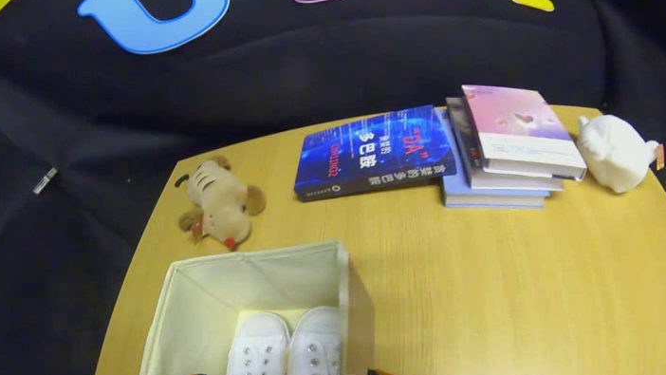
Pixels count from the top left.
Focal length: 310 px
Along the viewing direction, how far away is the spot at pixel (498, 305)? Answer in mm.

328 mm

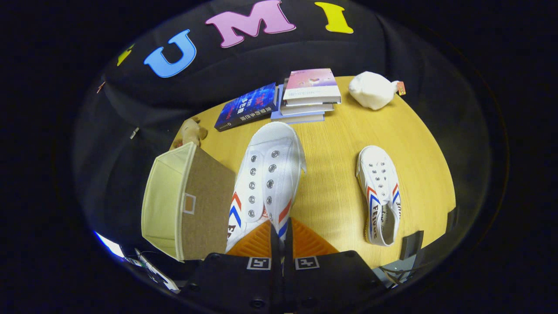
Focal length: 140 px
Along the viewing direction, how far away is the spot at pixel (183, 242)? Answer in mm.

161 mm

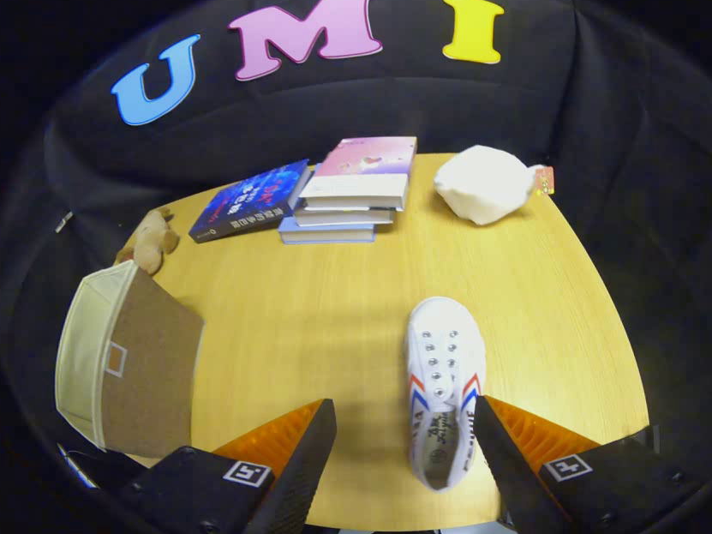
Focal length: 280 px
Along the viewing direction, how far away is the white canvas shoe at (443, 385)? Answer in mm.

240 mm

